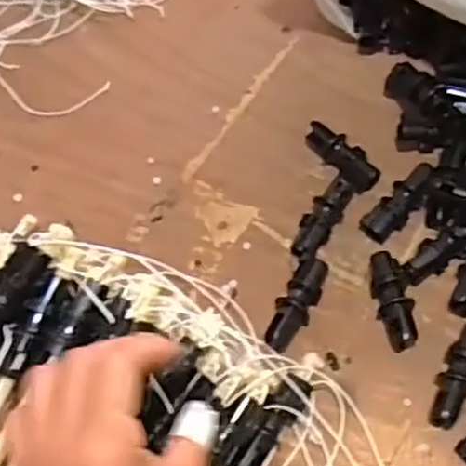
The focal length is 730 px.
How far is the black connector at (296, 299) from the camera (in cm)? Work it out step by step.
Opposite edges: (320, 258), (273, 349)
Real span ≈ 6.8 cm
Apparent span = √((320 − 273)² + (349 − 258)²) = 102 px
Distance = focal length × real span ÷ apparent span = 730 × 6.8 ÷ 102 = 48.7 cm
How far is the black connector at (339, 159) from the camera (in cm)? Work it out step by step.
Opposite edges: (310, 123), (374, 185)
Real span ≈ 6.7 cm
Apparent span = √((374 − 310)² + (185 − 123)²) = 89 px
Distance = focal length × real span ÷ apparent span = 730 × 6.7 ÷ 89 = 55.0 cm
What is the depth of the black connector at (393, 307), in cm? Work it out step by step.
Opposite edges: (378, 251), (408, 348)
Real span ≈ 6.8 cm
Apparent span = √((408 − 378)² + (348 − 251)²) = 102 px
Distance = focal length × real span ÷ apparent span = 730 × 6.8 ÷ 102 = 48.7 cm
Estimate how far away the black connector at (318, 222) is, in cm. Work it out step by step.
Opposite edges: (345, 179), (297, 259)
Real span ≈ 6.6 cm
Apparent span = √((345 − 297)² + (259 − 179)²) = 93 px
Distance = focal length × real span ÷ apparent span = 730 × 6.6 ÷ 93 = 51.8 cm
